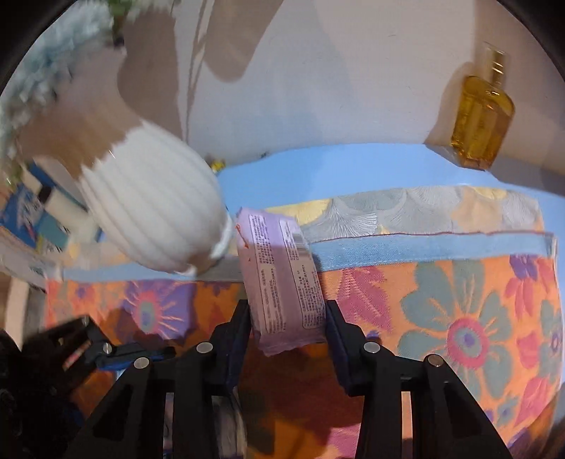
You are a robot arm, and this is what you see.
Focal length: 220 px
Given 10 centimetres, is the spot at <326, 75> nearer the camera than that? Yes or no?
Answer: no
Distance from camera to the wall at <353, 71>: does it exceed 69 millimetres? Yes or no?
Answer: yes
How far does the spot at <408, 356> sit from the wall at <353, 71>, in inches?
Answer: 8.5 inches
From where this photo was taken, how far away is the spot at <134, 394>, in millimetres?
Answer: 47 millimetres
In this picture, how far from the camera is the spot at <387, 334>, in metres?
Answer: 0.116 metres
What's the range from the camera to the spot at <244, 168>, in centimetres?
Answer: 22.7 centimetres
